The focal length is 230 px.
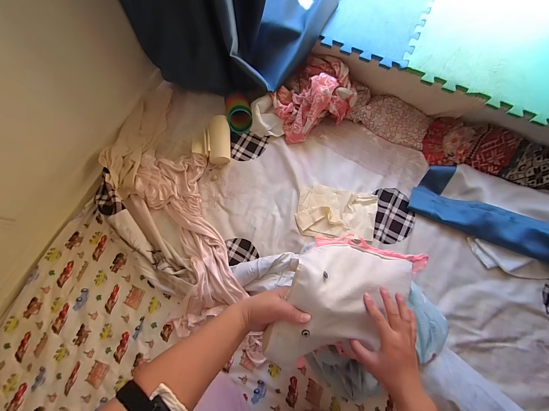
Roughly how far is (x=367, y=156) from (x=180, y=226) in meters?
0.683

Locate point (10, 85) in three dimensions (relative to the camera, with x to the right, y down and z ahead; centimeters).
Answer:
(-68.3, -31.0, 60.2)

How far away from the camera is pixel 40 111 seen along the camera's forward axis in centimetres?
67.3

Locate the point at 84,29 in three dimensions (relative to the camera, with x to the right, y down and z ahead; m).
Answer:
(-0.586, -0.541, 0.716)

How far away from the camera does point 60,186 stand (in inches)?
28.77

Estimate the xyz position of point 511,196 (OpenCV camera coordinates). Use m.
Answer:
(0.733, -0.027, 0.718)

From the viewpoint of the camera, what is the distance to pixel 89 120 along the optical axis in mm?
774

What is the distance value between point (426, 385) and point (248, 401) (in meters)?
0.460

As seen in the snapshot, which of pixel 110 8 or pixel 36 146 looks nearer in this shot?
pixel 36 146

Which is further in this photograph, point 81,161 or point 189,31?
point 81,161

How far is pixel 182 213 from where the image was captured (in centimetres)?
73.9

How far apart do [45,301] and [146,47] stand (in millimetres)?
836

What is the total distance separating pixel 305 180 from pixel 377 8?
62.7 cm

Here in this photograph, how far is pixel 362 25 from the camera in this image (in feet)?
2.451

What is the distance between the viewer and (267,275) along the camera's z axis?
697mm

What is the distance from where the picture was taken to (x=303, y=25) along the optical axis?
74.2 centimetres

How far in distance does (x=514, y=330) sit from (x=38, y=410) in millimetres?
1340

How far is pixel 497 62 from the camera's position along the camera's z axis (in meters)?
0.711

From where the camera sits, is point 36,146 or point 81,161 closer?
point 36,146

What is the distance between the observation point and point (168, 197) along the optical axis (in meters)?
0.757

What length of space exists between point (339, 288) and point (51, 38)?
0.996m
